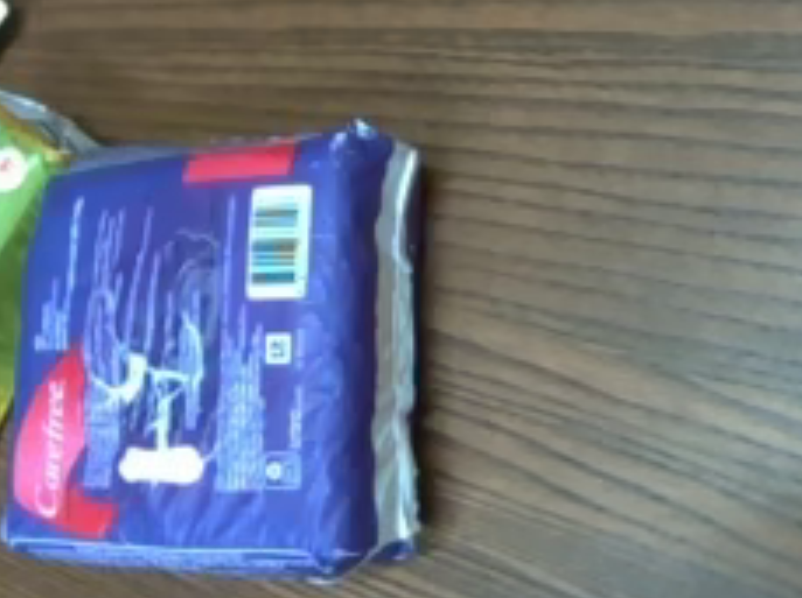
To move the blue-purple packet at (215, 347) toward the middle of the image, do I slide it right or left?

right

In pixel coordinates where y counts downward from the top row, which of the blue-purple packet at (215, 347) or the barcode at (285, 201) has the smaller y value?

the barcode

